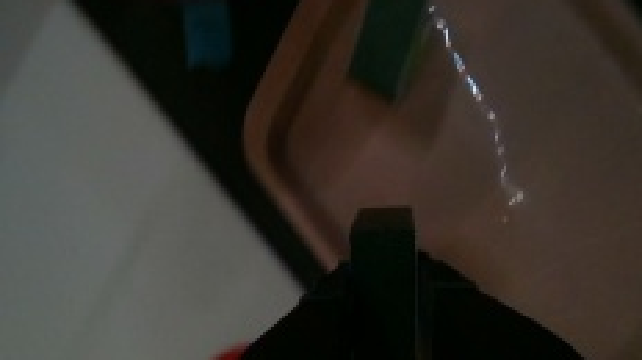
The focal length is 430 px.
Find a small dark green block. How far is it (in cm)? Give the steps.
Pixel: (391, 34)
Opposite edges: (364, 24), (423, 41)
Apparent size = sqrt((423 - 364)^2 + (41 - 24)^2) = 61 px
Real size ≈ 2.8 cm
Depth = focal length * real size / apparent size = 430 * 2.8 / 61 = 19.7 cm
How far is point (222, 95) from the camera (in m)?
0.23
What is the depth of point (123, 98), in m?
0.24
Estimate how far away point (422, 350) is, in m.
0.13
